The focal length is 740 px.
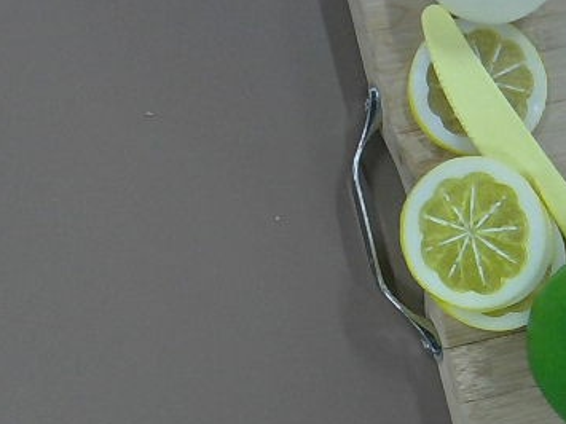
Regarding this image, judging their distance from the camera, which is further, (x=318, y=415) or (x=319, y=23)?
(x=319, y=23)

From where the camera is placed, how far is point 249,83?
0.328 metres

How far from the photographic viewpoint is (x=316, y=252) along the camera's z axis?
320mm

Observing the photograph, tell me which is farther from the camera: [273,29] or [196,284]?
[273,29]

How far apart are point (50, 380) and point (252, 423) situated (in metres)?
0.086

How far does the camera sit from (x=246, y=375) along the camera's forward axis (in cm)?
30.9

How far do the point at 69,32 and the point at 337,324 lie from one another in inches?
6.74

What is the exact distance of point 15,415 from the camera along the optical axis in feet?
0.971

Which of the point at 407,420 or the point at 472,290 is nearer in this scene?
the point at 472,290

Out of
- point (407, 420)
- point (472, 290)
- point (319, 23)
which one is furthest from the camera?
point (319, 23)

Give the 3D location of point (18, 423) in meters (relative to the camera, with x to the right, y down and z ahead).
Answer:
(-0.109, 0.087, 0.296)

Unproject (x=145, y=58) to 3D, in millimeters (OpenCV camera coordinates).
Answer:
(-60, -67, 324)

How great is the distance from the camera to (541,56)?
1.082ft

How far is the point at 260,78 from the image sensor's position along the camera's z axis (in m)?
0.328

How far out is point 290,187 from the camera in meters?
0.323

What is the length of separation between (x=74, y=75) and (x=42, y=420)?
147 millimetres

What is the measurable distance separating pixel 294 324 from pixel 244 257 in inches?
1.40

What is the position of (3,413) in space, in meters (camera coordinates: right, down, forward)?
(-0.115, 0.083, 0.296)

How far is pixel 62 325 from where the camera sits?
30.3 centimetres

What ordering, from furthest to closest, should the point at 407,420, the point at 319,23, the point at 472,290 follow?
the point at 319,23 → the point at 407,420 → the point at 472,290

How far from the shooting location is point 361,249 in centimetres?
32.2

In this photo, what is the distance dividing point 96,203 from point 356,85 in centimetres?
12.4
